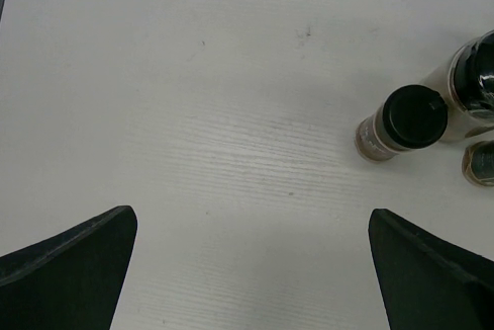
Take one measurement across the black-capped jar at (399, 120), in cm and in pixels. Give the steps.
Real size ~ 3.7 cm
Opposite edges: (391, 94), (409, 150)
Size in pixels = sqrt((409 - 391)**2 + (150 - 94)**2) = 59 px
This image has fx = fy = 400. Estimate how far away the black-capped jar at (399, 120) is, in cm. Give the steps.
Distance from the camera = focal length * real size / size in pixels = 400 * 3.7 / 59 = 25.1 cm
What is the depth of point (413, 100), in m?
0.244
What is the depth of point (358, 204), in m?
0.343
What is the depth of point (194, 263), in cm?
34.3
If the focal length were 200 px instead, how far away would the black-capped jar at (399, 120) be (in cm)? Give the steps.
Distance from the camera = focal length * real size / size in pixels = 200 * 3.7 / 59 = 12.5 cm
